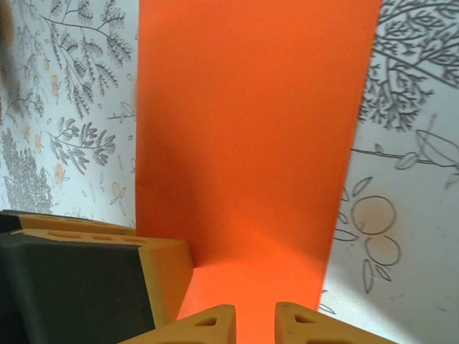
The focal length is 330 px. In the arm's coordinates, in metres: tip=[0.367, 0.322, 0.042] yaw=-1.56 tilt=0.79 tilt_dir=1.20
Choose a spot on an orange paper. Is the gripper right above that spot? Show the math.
Orange paper: at (251, 83)
Going straight down, the gripper lands at: (306, 289)
Gap right in the picture: about -0.022 m
Gap up in the picture: about 0.068 m
Picture right, in the arm's axes = (cos(yaw), sin(yaw)) = (cos(-1.56), sin(-1.56)) = (0.011, -1.000)
Picture up, in the arm's axes = (-sin(yaw), cos(yaw)) = (1.000, 0.011)
Move = gap right * picture right + gap up * picture up = -0.022 * (0.011, -1.000) + 0.068 * (1.000, 0.011) = (0.068, 0.023) m
New position = tip + move = (0.367, 0.322) + (0.068, 0.023) = (0.435, 0.345) m
Distance to move = sqrt(0.068^2 + 0.023^2) = 0.072 m
Lined up (within 0.02 m)? 0.072 >= 0.02, so no
